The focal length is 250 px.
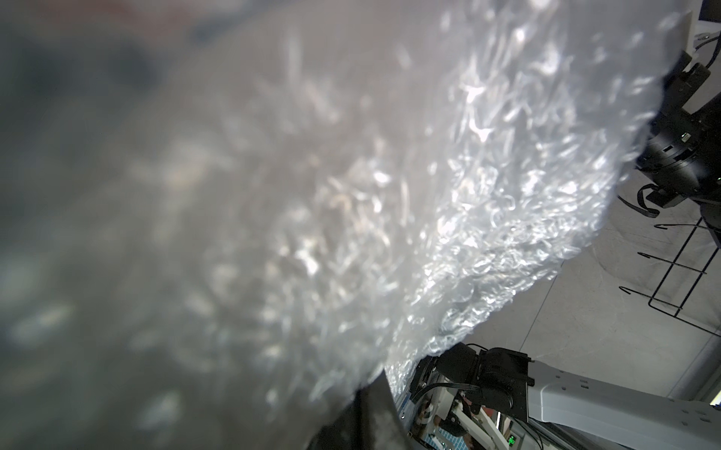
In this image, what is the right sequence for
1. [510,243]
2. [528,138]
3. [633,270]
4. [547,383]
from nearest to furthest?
1. [528,138]
2. [510,243]
3. [547,383]
4. [633,270]

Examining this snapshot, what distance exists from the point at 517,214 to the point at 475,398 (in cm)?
45.3

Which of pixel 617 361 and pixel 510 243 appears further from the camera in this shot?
pixel 617 361

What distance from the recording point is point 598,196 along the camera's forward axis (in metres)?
0.078

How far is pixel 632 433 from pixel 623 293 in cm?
35.1

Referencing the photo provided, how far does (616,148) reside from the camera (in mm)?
70

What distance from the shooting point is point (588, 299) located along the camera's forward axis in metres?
0.589

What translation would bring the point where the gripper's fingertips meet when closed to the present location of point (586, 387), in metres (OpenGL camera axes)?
(0.318, -0.171, -0.257)

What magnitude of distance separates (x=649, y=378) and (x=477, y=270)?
798 millimetres

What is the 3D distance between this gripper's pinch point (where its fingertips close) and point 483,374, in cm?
40.9

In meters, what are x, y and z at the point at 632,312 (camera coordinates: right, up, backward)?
(0.597, -0.192, -0.549)

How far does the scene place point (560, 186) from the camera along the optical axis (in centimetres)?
7.4

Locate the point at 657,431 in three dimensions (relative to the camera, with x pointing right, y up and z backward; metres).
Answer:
(0.362, -0.242, -0.304)

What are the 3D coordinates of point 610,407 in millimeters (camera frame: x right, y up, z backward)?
(328, -231, -328)

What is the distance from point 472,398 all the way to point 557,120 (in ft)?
1.561

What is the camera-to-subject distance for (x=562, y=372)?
37.3cm

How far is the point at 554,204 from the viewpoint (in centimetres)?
7.7

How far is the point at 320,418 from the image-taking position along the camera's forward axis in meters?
0.064

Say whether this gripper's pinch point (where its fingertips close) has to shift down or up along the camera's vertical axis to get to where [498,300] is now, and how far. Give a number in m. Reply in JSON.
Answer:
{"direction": "up", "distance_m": 0.020}

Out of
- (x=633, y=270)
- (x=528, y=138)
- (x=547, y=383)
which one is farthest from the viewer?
(x=633, y=270)

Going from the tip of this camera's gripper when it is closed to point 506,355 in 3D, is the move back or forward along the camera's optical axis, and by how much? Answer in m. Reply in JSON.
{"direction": "forward", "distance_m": 0.316}

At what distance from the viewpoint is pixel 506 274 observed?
9.1 centimetres

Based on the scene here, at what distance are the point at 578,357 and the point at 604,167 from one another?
78.1cm

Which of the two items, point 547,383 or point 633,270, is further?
point 633,270

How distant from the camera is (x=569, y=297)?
0.609 m

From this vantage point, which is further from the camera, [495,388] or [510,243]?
[495,388]
